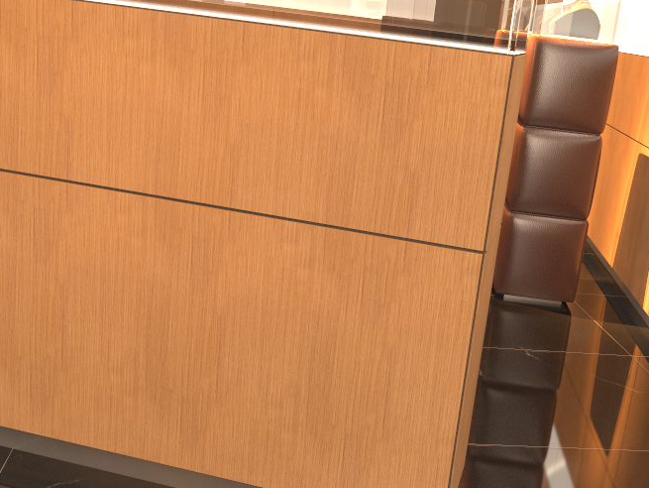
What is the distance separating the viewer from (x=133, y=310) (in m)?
2.65

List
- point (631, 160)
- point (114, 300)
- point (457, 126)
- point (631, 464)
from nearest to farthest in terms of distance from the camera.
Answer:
point (457, 126) < point (114, 300) < point (631, 464) < point (631, 160)

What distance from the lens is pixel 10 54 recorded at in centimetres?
257

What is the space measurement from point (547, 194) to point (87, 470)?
297 centimetres

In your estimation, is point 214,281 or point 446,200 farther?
point 214,281

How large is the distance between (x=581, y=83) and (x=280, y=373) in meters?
2.87

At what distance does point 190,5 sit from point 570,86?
2842 millimetres

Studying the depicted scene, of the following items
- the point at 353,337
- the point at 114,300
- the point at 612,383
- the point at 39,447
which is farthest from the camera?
the point at 612,383

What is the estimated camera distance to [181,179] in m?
2.51

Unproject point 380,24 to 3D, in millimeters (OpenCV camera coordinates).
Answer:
(146, -565, 2250)

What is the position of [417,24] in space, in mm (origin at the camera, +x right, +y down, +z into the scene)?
(238, -560, 2223)

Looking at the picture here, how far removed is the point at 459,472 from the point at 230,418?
0.72 metres

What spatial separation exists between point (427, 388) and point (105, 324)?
99 cm

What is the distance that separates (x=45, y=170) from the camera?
263cm

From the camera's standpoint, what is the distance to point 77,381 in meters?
2.76

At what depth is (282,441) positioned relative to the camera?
2599 mm

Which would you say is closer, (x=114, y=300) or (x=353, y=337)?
(x=353, y=337)

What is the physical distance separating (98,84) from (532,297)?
125 inches

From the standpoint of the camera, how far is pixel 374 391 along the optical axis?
2.48 metres

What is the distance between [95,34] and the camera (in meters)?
2.48

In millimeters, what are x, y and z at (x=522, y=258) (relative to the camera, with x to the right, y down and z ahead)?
(1126, 82, 4931)

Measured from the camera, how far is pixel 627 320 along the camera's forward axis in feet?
16.0
